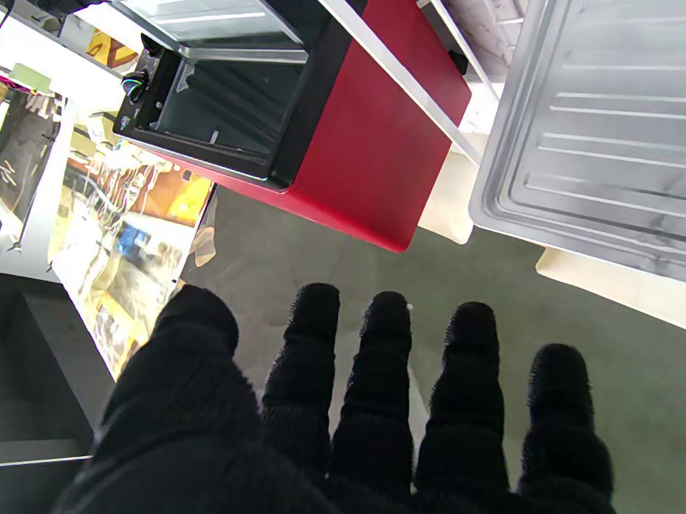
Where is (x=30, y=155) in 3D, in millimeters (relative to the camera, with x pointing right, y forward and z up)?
(-2486, 3241, 807)

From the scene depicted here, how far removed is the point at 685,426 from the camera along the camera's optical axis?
0.441 m

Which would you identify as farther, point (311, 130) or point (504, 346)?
point (504, 346)

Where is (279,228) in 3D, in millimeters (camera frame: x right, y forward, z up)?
(-144, 900, 63)

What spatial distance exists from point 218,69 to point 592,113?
1.308 feet

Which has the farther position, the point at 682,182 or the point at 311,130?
the point at 311,130

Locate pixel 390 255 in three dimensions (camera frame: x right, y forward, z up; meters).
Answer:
(0.090, 0.726, 0.002)

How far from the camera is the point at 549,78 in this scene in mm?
217

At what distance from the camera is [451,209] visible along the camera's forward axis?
66.7 cm

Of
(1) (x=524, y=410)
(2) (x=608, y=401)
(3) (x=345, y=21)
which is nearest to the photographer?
(3) (x=345, y=21)

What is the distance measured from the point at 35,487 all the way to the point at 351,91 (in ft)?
12.927

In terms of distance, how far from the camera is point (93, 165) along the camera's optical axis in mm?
2553

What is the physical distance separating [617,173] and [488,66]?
222 millimetres

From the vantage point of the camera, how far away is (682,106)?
176 millimetres

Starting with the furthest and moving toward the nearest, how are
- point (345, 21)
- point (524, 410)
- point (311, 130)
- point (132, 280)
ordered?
1. point (132, 280)
2. point (524, 410)
3. point (311, 130)
4. point (345, 21)

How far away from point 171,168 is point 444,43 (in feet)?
5.571

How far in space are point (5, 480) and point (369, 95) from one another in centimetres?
385.3

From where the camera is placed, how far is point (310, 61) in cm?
26.6

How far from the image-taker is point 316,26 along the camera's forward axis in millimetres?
265

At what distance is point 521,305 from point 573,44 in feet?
1.454

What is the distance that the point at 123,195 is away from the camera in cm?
209.6

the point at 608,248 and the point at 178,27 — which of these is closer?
the point at 608,248

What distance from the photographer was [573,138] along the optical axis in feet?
0.680
